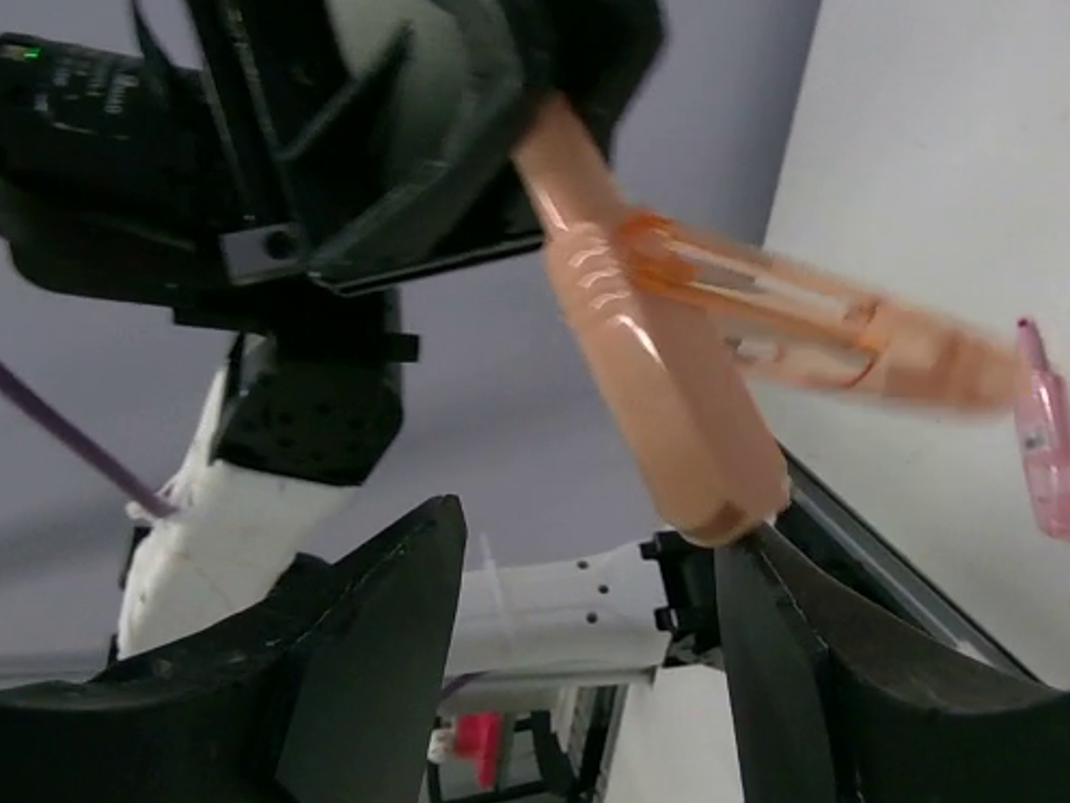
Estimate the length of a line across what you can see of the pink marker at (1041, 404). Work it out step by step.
Physical size ≈ 11.7 cm
Endpoints: (1027, 319), (1063, 538)
Size in the image = √((1063 - 1027)² + (538 - 319)²) = 222 px
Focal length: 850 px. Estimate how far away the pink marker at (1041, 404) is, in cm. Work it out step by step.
Distance = focal length · physical size / size in the image = 850 · 11.7 / 222 = 44.8 cm
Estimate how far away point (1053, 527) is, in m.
0.42
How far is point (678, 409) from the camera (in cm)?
11.3
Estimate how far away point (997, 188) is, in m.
0.48
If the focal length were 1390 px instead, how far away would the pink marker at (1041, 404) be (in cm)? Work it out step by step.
Distance = focal length · physical size / size in the image = 1390 · 11.7 / 222 = 73.3 cm
